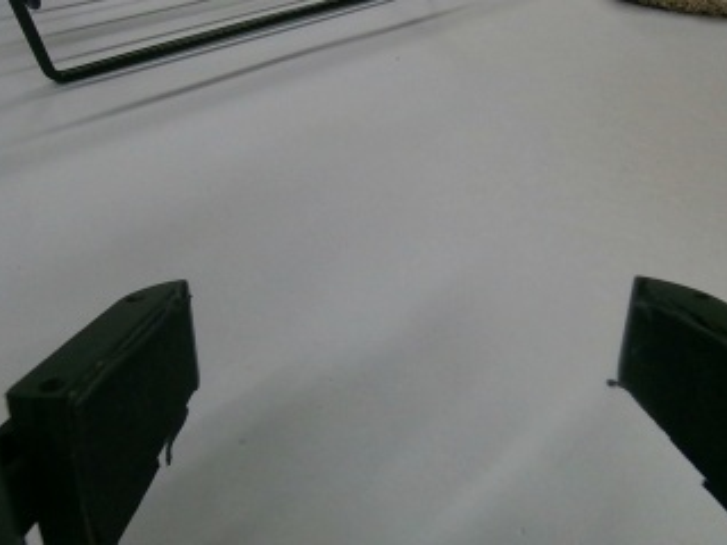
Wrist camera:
- Tell me the distance between the camera and the rack at <171, 42>. I need it in inches. Answer in a sentence.
- In camera coordinates, the rack at <171, 42> has a depth of 8.3 inches.
- Which object lies further away from the lens, the point at <198, 323> or the point at <237, 164>? Answer in a sentence.
- When the point at <198, 323> and the point at <237, 164> are compared by camera distance, the farther is the point at <237, 164>.
- Estimate the camera's range to the point at <625, 162>. I need it in inches. Answer in a sentence.
- Seen from the camera, the point at <625, 162> lies at a depth of 8.3 inches.
- Who's closer to the camera, the point at <169, 421> or the point at <387, 378>? Answer in a sentence.
- Of the point at <169, 421> and the point at <387, 378>, the one in front from the camera's view is the point at <169, 421>.
- Please report the distance between the lens and the point at <348, 205>. I need it in inches. Answer in a sentence.
- Relative to the camera, the point at <348, 205> sits at a depth of 6.8 inches.
- How much distance separates the camera from the point at <503, 244>? I need it in inches. Answer in a sentence.
- The camera is separated from the point at <503, 244> by 6.8 inches.
- How far does the point at <348, 205> sit from the rack at <171, 42>? I need it in inches. Answer in a sentence.
- A string stretched from the rack at <171, 42> to the point at <348, 205> would measure 4.5 inches.
